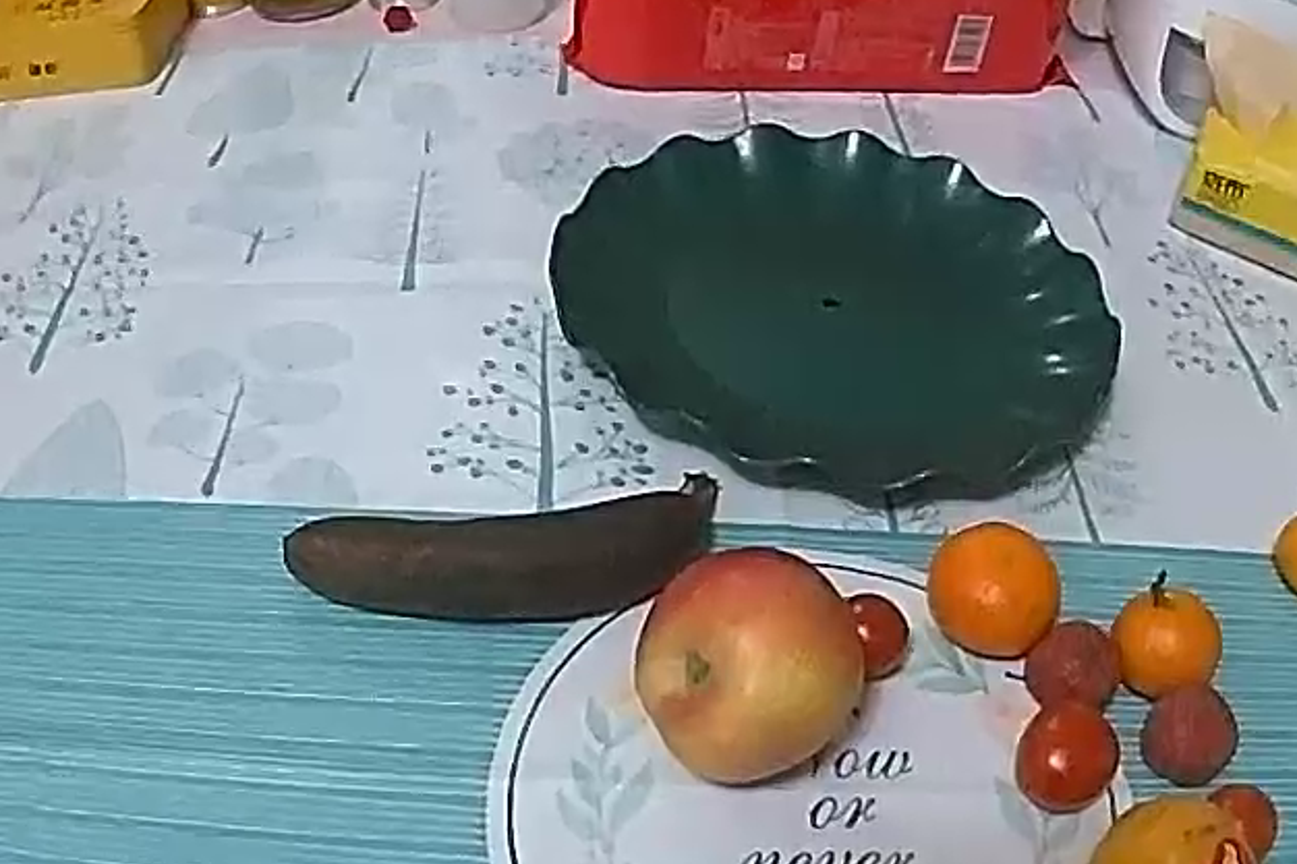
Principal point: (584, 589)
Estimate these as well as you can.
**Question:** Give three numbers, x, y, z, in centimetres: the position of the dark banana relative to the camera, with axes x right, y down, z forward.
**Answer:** [-2.6, -1.5, 40.7]

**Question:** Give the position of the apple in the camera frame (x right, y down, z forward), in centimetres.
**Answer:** [4.6, 1.6, 35.2]

